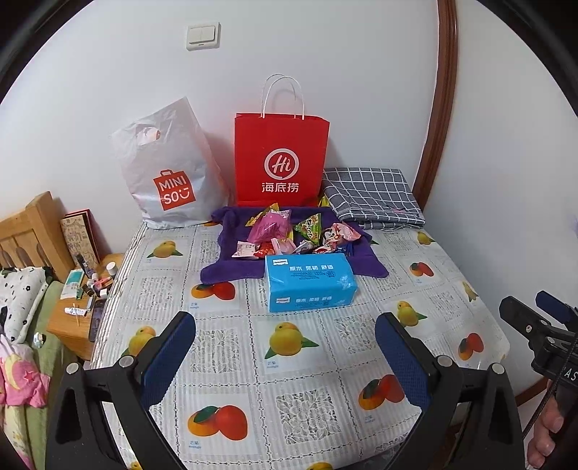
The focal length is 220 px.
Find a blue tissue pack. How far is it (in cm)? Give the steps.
Location: (311, 282)
Edges: (309, 253), (313, 310)
Size in pixels = sqrt((313 - 309)^2 + (310 - 253)^2) = 57 px
Real size: about 10.3 cm
Depth = focal length * real size / size in pixels = 220 * 10.3 / 57 = 39.8 cm
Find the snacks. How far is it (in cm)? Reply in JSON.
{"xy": [289, 233], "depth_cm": 50.7}
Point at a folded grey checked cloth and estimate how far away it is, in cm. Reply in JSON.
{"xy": [372, 197], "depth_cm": 64.5}
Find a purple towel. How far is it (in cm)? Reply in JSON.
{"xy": [217, 271], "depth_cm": 41.3}
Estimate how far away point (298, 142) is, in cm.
48.6
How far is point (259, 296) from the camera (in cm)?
40.5
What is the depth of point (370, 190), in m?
0.67
